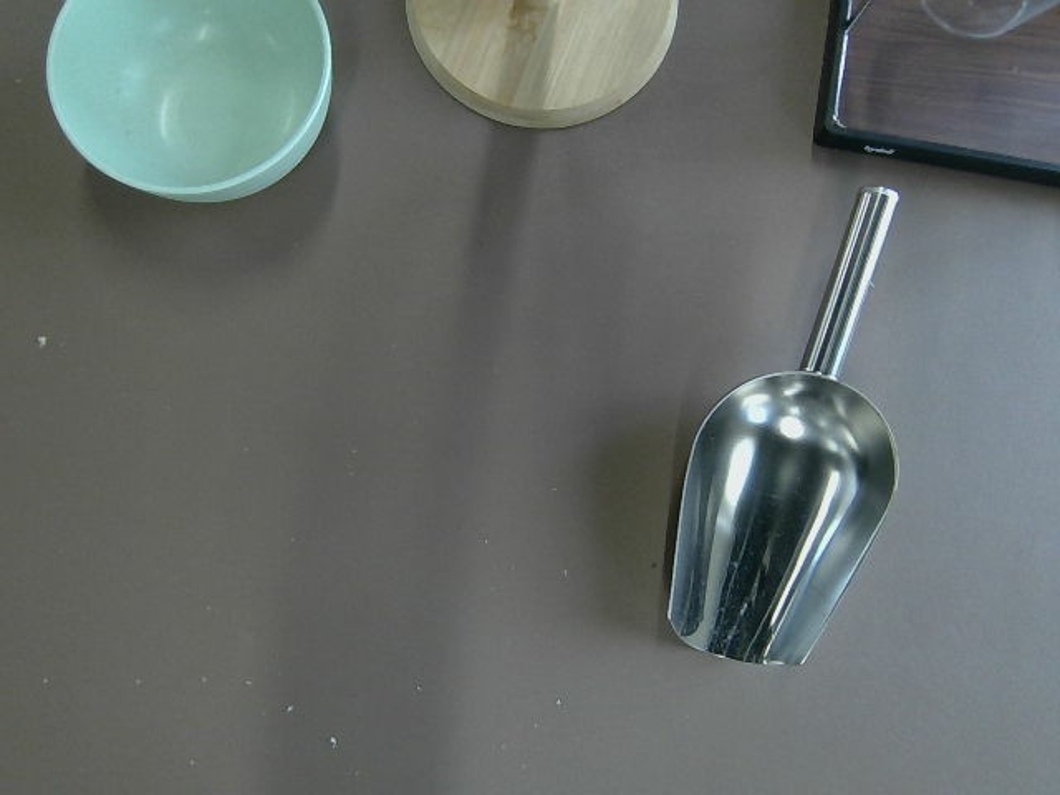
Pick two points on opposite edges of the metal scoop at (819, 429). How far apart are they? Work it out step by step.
Physical size ≈ 8.3 cm
Opposite edges: (731, 393), (896, 462)
Size in the image = √((896 − 731)² + (462 − 393)²) = 179 px
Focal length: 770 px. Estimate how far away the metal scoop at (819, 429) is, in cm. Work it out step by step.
Depth = focal length × physical size / size in the image = 770 × 8.3 / 179 = 35.7 cm
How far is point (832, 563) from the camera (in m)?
0.370
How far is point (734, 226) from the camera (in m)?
0.416
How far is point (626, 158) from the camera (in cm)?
42.0
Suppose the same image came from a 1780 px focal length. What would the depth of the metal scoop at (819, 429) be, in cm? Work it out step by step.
Depth = focal length × physical size / size in the image = 1780 × 8.3 / 179 = 82.5 cm
